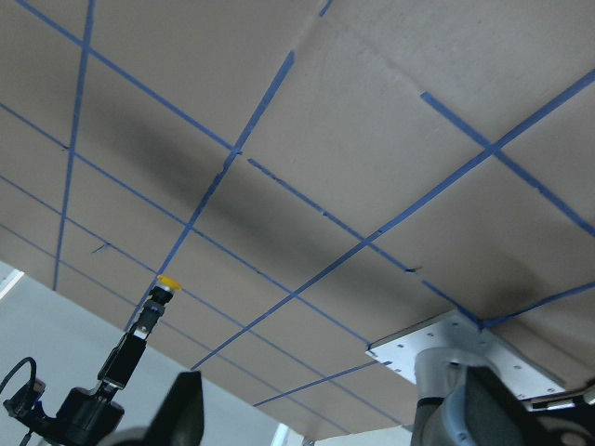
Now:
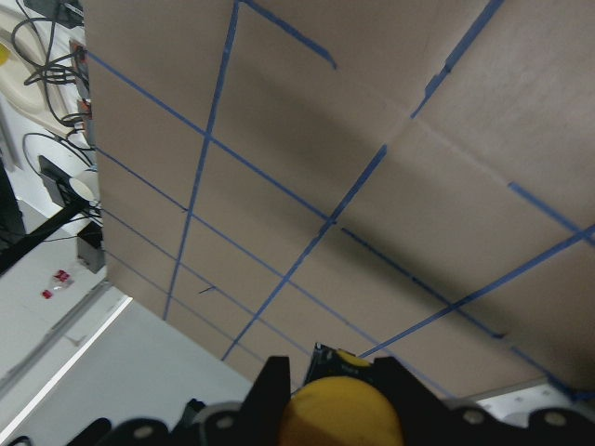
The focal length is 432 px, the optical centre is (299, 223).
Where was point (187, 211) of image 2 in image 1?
[68, 149]
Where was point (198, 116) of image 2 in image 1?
[73, 21]
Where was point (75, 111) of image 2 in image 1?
out of view
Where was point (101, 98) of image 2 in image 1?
out of view
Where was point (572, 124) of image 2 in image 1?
[487, 18]
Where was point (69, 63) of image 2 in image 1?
out of view
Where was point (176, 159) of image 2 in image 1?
[49, 81]
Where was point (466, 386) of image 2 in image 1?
[377, 328]
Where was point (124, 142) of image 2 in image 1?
out of view
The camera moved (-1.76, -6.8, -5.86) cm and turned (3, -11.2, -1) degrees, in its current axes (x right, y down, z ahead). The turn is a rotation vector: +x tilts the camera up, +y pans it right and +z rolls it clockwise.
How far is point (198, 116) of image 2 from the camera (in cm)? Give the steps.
Same point in image 1: (73, 21)
Lens distortion: small
With the camera's turn undone = (73, 21) rotated by (-3, 11.2, 1) degrees = (178, 59)
Disparity in y = 59 − 116 = -57 px
Pixels from centre = 59 − 223 = -164 px
Depth = (focal length × move down − pixels from centre × move ahead) ÷ disparity = (432 × (-6.8) − (-164) × (-5.86)) ÷ (-57) = (-2937.6 − 961.04) ÷ (-57) = -3898.64 ÷ (-57) = 68.4 cm
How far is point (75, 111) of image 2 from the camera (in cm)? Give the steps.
Same point in image 1: out of view, so can't triangulate
Depth ≈ 97.6 cm
